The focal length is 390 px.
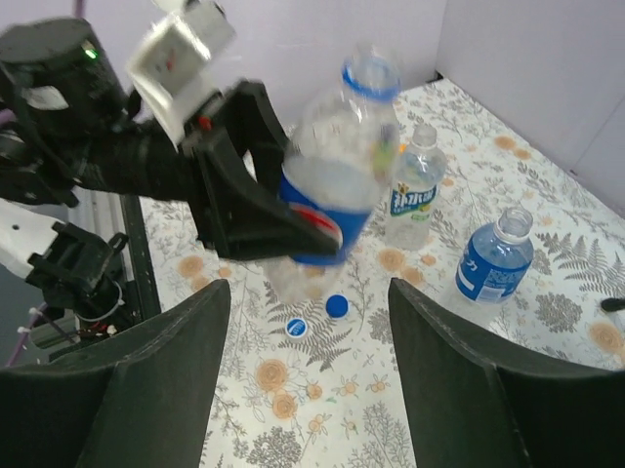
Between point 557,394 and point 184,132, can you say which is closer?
point 557,394

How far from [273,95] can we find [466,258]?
1.805ft

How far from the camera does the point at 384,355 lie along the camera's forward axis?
484 millimetres

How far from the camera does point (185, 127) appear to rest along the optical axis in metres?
0.230

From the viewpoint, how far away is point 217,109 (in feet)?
0.796

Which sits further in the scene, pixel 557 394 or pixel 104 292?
pixel 104 292

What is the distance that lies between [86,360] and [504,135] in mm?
812

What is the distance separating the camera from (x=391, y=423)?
17.15 inches

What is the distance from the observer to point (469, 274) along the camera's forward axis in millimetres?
402

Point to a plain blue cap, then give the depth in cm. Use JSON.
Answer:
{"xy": [337, 306], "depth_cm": 52.2}

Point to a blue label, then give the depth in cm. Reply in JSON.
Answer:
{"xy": [475, 273], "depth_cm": 39.1}

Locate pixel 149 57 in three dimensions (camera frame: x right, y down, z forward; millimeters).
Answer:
(-85, -95, 198)

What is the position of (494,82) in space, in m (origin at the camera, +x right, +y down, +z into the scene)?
(0.360, -0.309, 0.753)

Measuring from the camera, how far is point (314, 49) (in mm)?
747

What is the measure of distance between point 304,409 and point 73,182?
339 mm

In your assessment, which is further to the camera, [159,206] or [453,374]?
[159,206]

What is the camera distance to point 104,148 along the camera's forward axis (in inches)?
10.33

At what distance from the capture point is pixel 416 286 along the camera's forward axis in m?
0.543

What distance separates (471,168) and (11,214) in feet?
2.219
